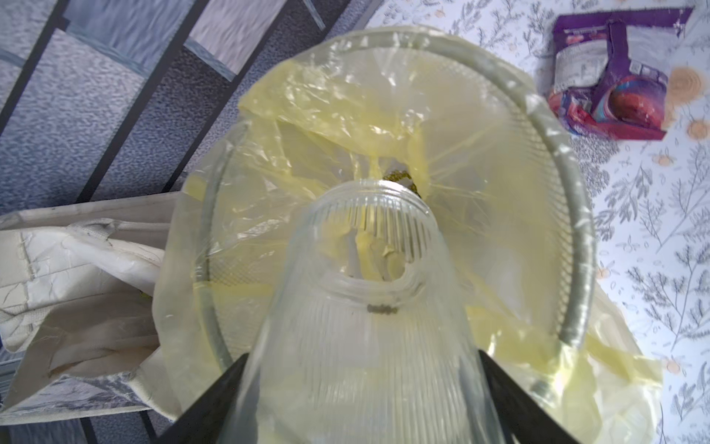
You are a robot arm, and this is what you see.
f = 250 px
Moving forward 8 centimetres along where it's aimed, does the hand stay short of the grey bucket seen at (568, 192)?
no
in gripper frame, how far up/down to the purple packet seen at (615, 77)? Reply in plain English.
The up/down move of the end effector in its own frame that lines it up with the purple packet seen at (615, 77) is 9.7 centimetres up.
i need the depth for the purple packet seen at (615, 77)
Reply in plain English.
The distance between the camera and the purple packet seen at (615, 77) comes out to 29.0 centimetres.
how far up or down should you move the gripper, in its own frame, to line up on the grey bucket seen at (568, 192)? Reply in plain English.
The up/down offset of the grey bucket seen at (568, 192) from the tool axis, in the gripper's own frame, is 4.7 centimetres up.
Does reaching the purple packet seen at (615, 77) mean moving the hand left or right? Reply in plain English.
To line up with the purple packet seen at (615, 77), the gripper must shift right.
